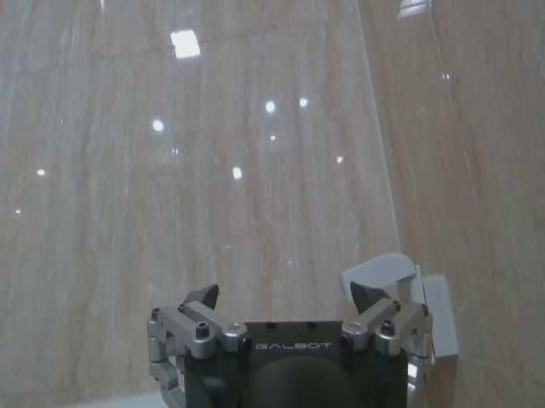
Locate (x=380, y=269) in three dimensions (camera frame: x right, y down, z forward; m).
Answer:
(0.171, 0.071, 0.436)

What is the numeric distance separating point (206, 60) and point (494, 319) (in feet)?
2.13

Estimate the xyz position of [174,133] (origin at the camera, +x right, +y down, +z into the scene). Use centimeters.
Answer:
(-22.5, -13.4, 62.7)

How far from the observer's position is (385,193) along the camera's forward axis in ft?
1.92

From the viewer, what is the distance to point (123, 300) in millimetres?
569

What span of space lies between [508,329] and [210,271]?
0.47m

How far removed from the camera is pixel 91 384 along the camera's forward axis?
54.4 cm

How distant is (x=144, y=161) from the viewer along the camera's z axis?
0.61 meters

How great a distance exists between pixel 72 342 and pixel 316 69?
0.68 m

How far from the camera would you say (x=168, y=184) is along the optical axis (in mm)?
603

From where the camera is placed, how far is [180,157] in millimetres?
610

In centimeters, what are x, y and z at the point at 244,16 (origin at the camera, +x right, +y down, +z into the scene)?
(-6.9, -35.9, 66.9)

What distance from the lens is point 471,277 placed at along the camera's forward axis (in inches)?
14.08

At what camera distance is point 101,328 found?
0.56 m

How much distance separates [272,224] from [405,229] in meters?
0.27

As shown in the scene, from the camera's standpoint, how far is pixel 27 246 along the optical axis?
0.59m

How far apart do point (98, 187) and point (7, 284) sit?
23.2 centimetres

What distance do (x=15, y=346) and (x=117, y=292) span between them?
207 mm
